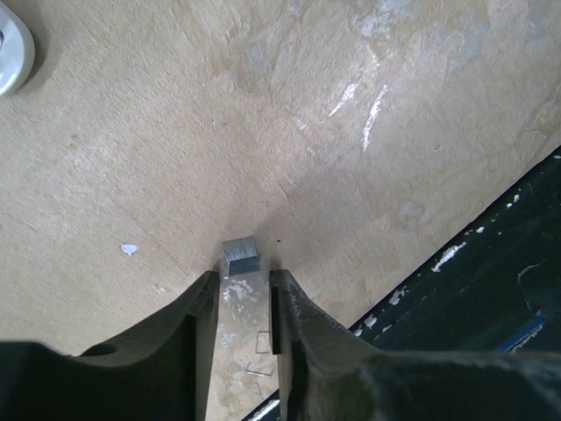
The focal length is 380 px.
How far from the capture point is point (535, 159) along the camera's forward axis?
14.7 centimetres

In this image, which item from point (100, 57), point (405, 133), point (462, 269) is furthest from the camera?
point (462, 269)

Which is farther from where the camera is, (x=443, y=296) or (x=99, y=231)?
(x=443, y=296)

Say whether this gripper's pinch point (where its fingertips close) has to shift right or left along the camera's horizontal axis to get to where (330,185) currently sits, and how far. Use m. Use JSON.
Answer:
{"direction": "right", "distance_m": 0.031}

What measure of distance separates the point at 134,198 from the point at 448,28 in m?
0.120

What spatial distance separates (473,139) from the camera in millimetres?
140

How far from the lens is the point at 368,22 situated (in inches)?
4.69

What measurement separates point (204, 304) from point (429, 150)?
96mm

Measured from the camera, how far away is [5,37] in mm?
100

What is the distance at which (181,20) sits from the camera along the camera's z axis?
0.112 meters

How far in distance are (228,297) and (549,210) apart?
13.4 cm

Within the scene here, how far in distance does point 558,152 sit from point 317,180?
9.3 cm

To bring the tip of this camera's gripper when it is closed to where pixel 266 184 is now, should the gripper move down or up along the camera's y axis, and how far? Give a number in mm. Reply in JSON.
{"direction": "up", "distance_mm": 36}

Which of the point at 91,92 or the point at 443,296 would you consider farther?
the point at 443,296

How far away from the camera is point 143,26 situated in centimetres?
11.2

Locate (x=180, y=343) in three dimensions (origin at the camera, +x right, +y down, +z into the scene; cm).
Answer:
(-2.1, 2.8, 7.8)

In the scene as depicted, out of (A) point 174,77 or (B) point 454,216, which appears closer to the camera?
(A) point 174,77

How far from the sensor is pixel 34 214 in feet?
0.430

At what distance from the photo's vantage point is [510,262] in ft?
0.525

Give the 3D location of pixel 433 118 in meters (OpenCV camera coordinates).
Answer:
(0.054, -0.032, 0.135)

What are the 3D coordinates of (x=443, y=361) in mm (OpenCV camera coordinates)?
(14, 13, 33)

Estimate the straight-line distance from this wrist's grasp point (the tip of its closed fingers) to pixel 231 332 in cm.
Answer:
3.3

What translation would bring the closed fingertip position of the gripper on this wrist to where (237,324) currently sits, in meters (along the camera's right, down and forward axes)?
(-0.006, 0.023, 0.014)

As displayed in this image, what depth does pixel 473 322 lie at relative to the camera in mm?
170

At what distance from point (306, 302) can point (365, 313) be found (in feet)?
0.233

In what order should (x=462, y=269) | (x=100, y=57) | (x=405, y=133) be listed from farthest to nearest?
(x=462, y=269) → (x=405, y=133) → (x=100, y=57)

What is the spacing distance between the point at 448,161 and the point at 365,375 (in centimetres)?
12.6
